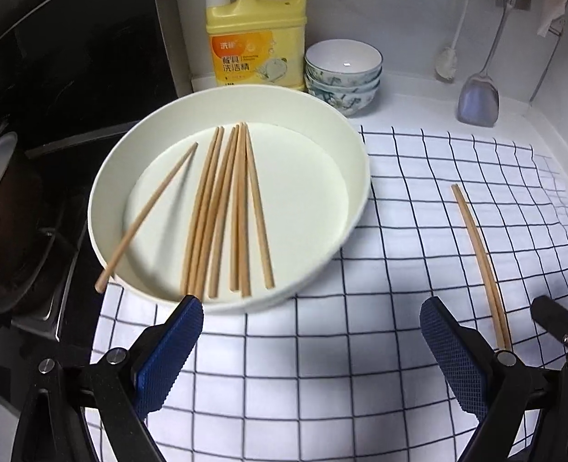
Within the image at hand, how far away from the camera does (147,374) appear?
6.8cm

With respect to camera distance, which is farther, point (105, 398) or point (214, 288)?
point (214, 288)

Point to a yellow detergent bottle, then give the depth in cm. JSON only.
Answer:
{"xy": [257, 42], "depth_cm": 32.2}

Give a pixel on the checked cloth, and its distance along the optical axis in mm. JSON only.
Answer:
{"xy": [358, 373], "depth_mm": 222}

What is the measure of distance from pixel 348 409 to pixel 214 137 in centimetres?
34.8

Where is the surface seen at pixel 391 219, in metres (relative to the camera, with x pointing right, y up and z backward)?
(0.123, 0.013, -0.308)

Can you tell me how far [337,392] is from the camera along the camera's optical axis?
0.701ft

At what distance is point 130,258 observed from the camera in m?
0.27

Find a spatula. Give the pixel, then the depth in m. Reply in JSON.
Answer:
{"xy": [480, 97], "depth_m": 0.358}

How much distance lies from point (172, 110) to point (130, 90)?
14.1cm

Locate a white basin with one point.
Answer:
[349, 207]

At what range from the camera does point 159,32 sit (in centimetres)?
30.1

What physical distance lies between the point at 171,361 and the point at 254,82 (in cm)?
39.3

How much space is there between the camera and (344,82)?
1.126 ft

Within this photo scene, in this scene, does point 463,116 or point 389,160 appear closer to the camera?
point 389,160

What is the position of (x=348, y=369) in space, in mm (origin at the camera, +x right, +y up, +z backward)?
(54, -124, -224)

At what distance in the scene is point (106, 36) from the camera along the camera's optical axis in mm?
286

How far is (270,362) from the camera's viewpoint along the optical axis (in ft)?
0.76

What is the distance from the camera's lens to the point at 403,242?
292 millimetres

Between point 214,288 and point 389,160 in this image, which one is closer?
point 214,288

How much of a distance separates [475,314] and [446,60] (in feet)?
1.43
